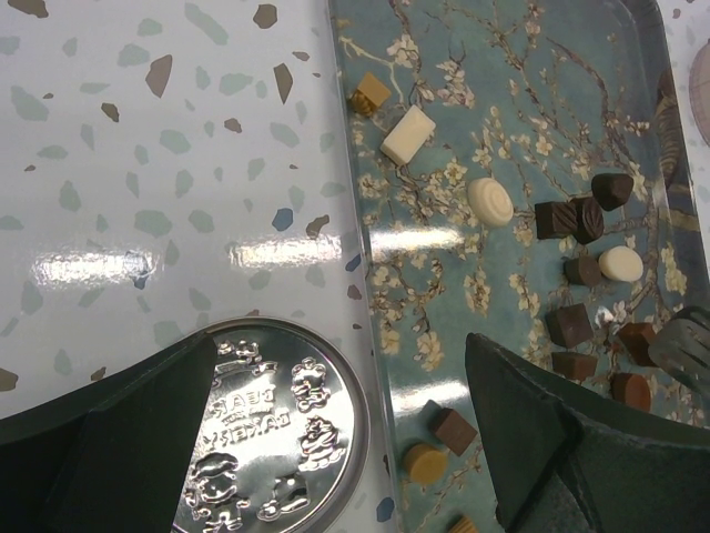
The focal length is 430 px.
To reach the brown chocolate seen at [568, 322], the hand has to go right.
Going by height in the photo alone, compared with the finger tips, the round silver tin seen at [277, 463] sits lower.
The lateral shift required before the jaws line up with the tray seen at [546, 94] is 15.6 cm right.
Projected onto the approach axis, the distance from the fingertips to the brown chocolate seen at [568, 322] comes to 9.4 cm.
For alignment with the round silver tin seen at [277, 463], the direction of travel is left.
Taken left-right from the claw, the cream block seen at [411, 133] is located 4.1 cm right.
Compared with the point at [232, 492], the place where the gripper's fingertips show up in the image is higher.
